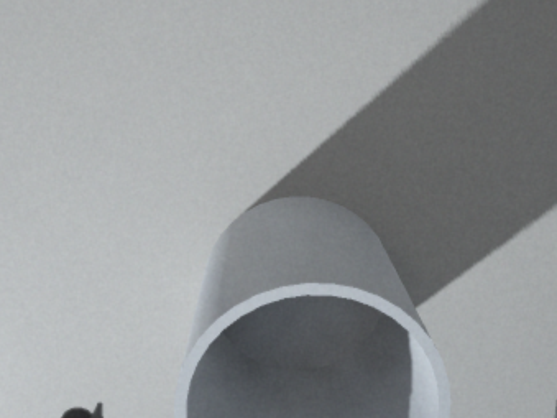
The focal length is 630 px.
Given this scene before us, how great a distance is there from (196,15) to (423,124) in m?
0.086

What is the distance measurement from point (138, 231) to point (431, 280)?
0.356 ft

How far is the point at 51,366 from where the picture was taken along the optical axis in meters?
0.243

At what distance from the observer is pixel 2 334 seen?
0.238 m

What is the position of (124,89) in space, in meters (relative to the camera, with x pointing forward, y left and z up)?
(0.213, 0.052, 0.040)

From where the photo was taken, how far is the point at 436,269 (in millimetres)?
234

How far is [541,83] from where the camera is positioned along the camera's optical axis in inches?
8.48

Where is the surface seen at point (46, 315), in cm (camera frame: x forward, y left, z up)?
(23.7, 8.5, -3.9)

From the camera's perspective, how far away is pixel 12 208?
225 mm

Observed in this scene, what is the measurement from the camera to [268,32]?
0.685 feet

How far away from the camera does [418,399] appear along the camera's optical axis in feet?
0.592

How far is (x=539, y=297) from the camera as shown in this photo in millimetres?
238

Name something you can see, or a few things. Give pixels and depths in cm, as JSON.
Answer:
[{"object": "mug", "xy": [308, 361], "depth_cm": 24.0}]
